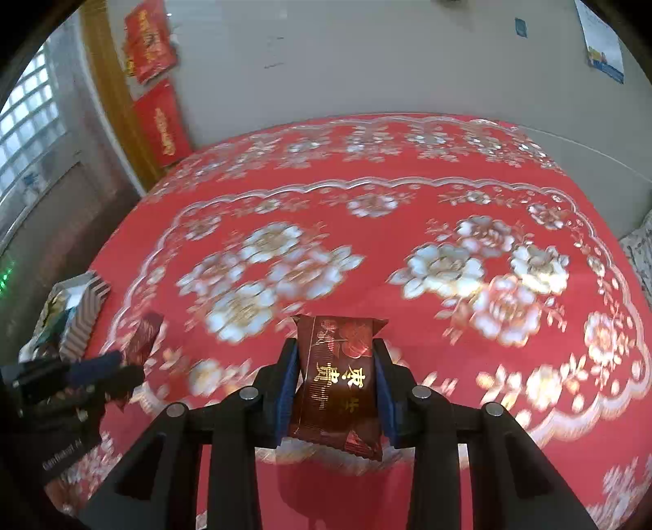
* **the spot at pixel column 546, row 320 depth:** 0.133 m.
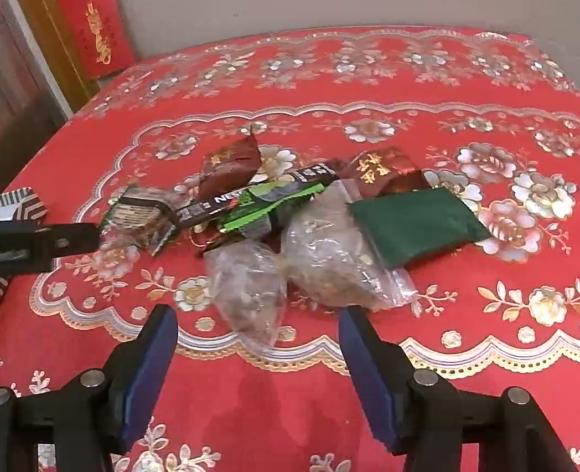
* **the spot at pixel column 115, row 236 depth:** 0.266 m.
